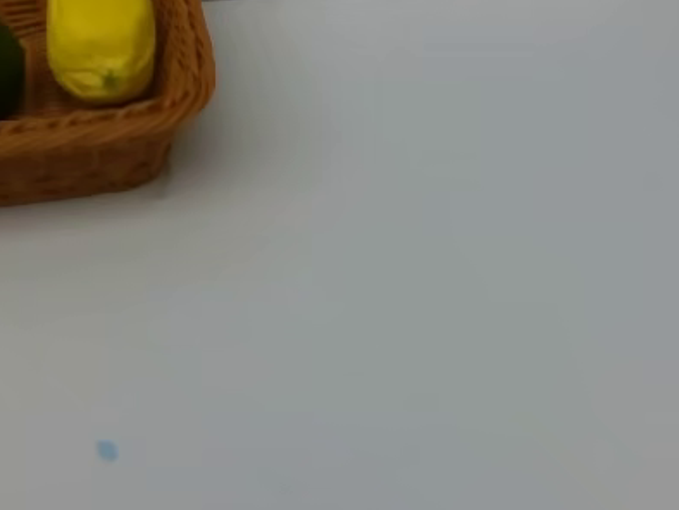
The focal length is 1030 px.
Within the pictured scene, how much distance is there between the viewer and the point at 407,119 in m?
0.599

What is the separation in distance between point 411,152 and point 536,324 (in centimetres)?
13.6

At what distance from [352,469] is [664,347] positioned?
0.158 metres

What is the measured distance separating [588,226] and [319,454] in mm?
194

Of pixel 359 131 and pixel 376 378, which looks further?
pixel 359 131

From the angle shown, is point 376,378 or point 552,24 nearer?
point 376,378

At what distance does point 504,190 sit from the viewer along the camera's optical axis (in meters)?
0.557

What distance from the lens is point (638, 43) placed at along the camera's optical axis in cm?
64.9

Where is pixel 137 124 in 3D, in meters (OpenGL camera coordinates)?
(-0.096, 0.062, -0.491)

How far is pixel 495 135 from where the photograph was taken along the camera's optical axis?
589 mm

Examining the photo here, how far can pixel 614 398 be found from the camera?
1.516ft

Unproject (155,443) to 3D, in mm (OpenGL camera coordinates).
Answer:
(-79, -82, -446)

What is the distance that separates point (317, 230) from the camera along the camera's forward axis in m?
0.537

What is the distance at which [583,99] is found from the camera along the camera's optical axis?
0.611 m

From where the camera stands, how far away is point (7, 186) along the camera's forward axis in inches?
20.72

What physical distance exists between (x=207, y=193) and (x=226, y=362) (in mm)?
116

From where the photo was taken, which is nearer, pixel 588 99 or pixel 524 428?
pixel 524 428

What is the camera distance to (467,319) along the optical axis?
494mm

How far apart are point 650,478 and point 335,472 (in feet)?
0.427

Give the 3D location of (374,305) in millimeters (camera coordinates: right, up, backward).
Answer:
(17, -25, -500)

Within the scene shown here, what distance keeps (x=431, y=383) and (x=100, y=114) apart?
0.200 metres
